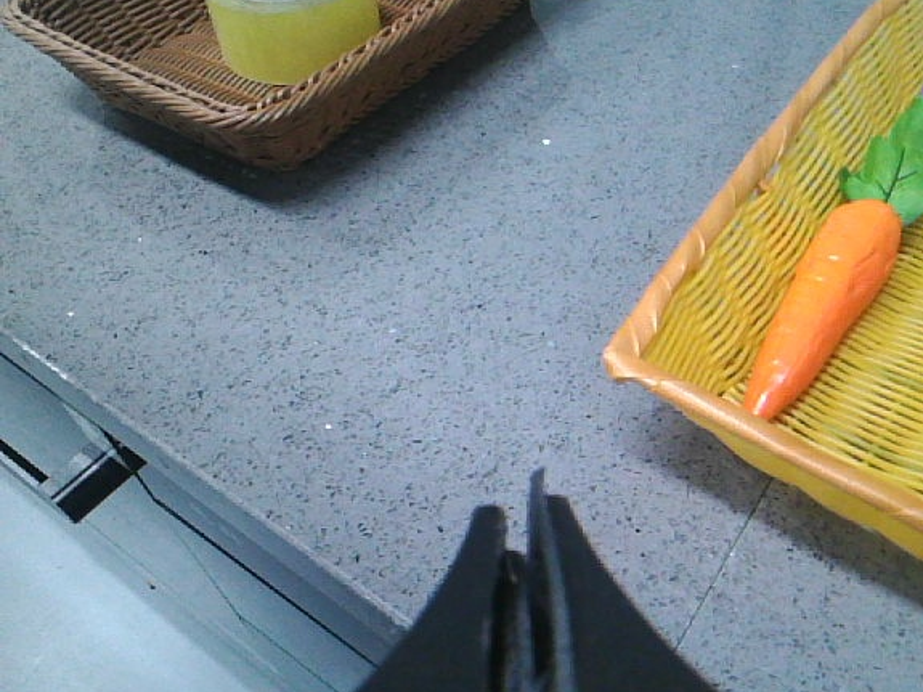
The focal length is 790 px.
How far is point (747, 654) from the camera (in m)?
0.29
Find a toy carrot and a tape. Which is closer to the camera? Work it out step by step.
Toy carrot: at (843, 268), depth ≈ 36.0 cm
Tape: at (280, 29), depth ≈ 49.4 cm
Depths: 36.0 < 49.4
Answer: toy carrot
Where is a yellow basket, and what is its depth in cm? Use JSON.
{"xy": [907, 437], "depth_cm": 34.1}
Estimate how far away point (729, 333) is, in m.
0.35
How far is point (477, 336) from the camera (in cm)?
39.6
